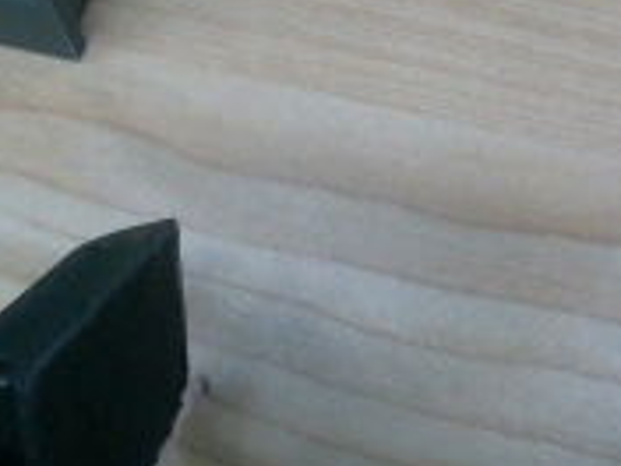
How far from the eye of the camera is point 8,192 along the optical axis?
129 mm

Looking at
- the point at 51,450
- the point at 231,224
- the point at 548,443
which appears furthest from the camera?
the point at 231,224

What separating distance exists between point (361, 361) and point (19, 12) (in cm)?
8.3

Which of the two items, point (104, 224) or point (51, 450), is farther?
point (104, 224)

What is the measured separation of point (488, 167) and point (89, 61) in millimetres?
73

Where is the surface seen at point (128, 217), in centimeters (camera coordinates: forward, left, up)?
(12.5, 2.8, 0.2)

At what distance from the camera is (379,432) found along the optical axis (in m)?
0.105

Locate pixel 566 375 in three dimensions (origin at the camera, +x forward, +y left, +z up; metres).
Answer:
(0.105, -0.036, -0.020)

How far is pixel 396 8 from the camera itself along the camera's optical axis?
142mm

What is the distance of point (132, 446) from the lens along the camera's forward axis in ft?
0.270

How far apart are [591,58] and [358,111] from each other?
0.043 m

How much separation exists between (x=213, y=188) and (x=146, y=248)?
0.134 ft

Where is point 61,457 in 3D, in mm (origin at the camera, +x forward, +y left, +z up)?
(69, 21, -19)

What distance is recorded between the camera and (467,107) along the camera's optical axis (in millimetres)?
129

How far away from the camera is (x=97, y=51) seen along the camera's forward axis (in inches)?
5.62

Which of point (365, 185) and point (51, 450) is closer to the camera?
point (51, 450)

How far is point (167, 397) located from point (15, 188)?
0.162ft

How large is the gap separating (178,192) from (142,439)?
49 mm

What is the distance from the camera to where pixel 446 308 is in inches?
4.42

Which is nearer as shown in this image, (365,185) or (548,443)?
(548,443)

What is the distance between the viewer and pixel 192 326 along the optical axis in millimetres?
115

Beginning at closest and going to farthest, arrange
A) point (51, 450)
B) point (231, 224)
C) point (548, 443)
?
point (51, 450) < point (548, 443) < point (231, 224)

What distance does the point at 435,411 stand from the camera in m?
0.105
